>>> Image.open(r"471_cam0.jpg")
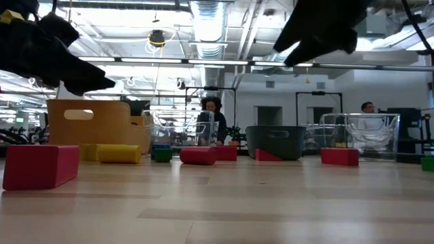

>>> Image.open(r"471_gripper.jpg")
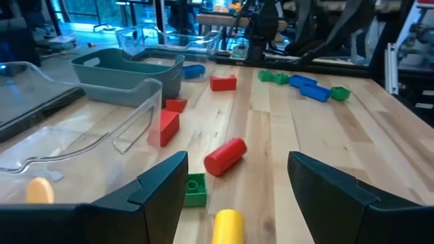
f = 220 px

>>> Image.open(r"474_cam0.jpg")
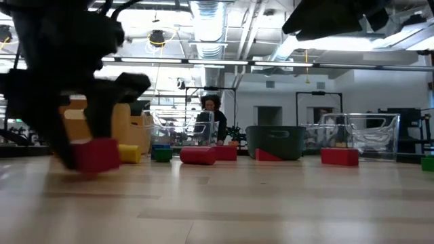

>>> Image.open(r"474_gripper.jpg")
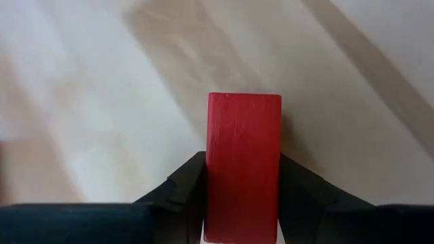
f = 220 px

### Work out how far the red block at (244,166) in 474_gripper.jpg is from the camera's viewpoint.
8.1 cm.

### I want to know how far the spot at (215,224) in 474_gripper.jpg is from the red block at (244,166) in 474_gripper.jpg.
2.3 cm.

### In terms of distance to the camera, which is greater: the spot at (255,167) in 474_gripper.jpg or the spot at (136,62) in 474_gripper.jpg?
The spot at (136,62) in 474_gripper.jpg.

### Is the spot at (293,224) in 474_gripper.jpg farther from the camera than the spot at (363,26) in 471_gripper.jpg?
No.

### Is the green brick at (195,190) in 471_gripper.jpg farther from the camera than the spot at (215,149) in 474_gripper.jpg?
Yes.

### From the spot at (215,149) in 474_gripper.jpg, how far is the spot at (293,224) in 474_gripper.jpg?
3.8 cm.

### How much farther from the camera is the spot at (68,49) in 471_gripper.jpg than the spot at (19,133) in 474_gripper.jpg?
336.4 cm.

